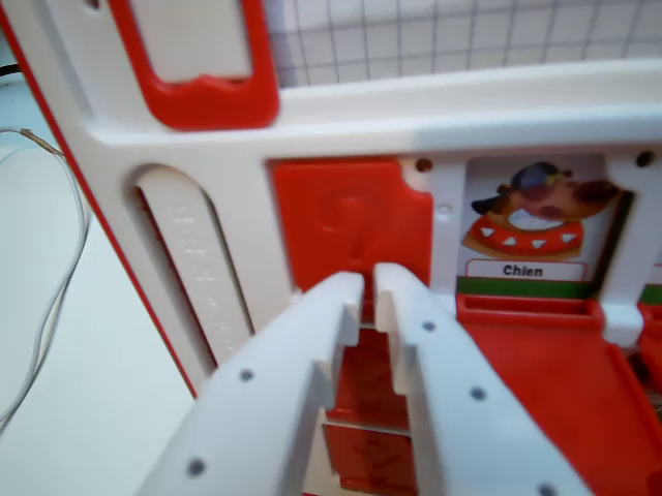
Input: What distance is there between the pale table at (72, 413) and the white plastic toy board at (341, 119)?
A. 0.819 m B. 0.408 m C. 0.203 m
Output: C
Input: What distance is there between the point at (190, 42) and the point at (90, 434)?
A. 0.192 m B. 0.077 m C. 0.049 m D. 0.122 m
Output: A
Input: What distance is there between the point at (256, 30) and the point at (349, 436)?
A. 0.059 m B. 0.034 m C. 0.102 m
Output: C
Input: What distance is there between the point at (541, 251) and the point at (130, 312)?
A. 0.183 m B. 0.105 m
Output: A
